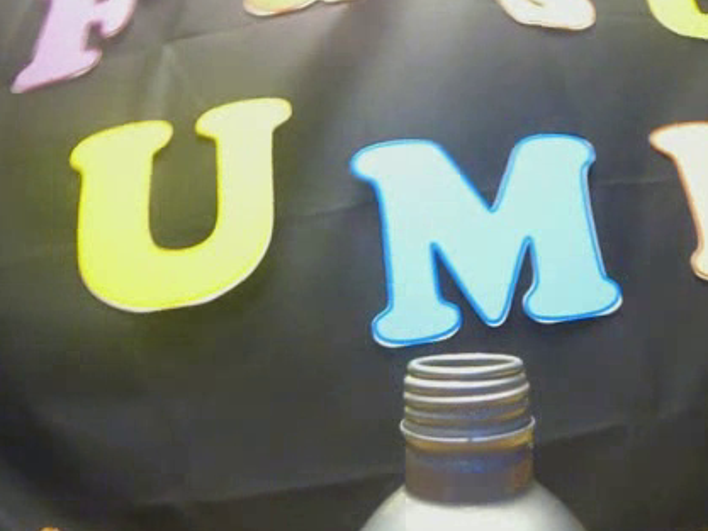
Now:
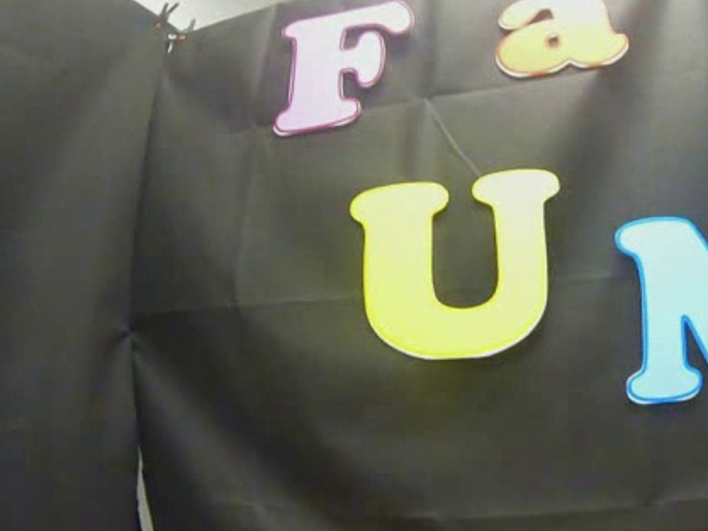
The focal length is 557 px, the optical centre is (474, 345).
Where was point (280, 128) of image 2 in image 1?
[19, 84]
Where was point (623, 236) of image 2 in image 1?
[360, 161]
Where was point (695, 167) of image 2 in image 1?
[447, 93]
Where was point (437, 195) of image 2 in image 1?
[160, 133]
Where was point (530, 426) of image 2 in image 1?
[260, 382]
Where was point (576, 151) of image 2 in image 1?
[316, 83]
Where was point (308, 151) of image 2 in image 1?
[42, 106]
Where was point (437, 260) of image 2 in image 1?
[154, 200]
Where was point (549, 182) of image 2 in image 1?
[279, 109]
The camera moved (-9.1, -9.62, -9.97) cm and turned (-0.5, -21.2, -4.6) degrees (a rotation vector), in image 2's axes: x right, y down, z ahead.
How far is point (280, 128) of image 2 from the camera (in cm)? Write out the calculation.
Match in image 1: (19, 84)
Lens distortion: too large to triangulate
Depth ~ 89.9 cm
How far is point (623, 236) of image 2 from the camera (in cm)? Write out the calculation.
Match in image 1: (360, 161)
Lens distortion: too large to triangulate
Depth ~ 77.4 cm
